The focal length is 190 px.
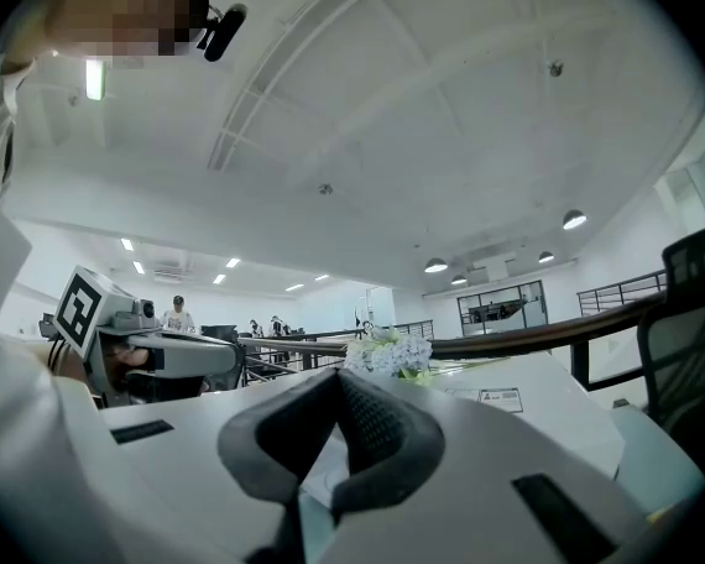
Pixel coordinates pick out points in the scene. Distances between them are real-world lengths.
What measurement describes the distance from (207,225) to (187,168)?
87.4 centimetres

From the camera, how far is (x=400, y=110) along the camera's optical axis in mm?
1787

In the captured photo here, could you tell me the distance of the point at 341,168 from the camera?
2.610 meters

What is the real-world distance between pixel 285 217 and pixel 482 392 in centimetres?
307.8

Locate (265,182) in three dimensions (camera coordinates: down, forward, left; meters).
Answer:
(-1.545, 2.504, 1.348)

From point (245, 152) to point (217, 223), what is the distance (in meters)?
1.040

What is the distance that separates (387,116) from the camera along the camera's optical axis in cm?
186.9

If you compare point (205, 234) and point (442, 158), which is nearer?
point (205, 234)

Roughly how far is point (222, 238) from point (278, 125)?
63.84 inches

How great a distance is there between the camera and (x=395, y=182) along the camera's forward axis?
2.948m

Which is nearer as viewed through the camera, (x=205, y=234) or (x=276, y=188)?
(x=205, y=234)

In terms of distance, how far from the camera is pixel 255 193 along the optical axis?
2.404 meters

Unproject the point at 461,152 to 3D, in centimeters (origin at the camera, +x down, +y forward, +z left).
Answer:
(-201.8, 235.1, -175.6)

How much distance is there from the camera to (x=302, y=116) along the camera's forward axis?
1742 millimetres

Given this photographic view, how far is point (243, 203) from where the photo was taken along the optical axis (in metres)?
2.280

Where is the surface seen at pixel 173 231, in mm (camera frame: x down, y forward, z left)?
(-582, 1649, 2136)

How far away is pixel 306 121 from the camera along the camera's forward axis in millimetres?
1812

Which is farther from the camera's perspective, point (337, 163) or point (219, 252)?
point (337, 163)

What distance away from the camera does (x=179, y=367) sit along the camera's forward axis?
0.379 ft

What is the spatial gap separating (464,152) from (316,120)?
7.524 ft

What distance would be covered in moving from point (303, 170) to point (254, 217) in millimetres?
1028
